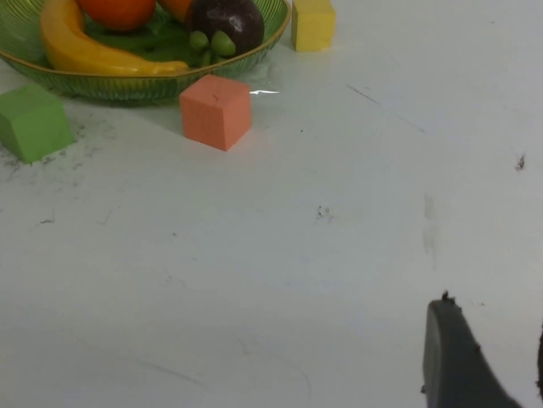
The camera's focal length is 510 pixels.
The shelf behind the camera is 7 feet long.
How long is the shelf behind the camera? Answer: 7 feet
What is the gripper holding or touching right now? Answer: The gripper doesn't appear to be holding or touching anything.
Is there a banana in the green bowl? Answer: Yes, there is a yellow banana in the bowl.
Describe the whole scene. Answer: A white, scuffed tabletop has a green bowl of fruit at the top left, with a banana, orange round fruit and a dark purple one with green leaves at its stem. Green, orange-pink and yellow blocks sit around the bowl. Dark gripper fingers show at the lower right.
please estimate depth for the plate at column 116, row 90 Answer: approximately 37.9 cm
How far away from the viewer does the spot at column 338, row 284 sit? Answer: approximately 27.5 cm
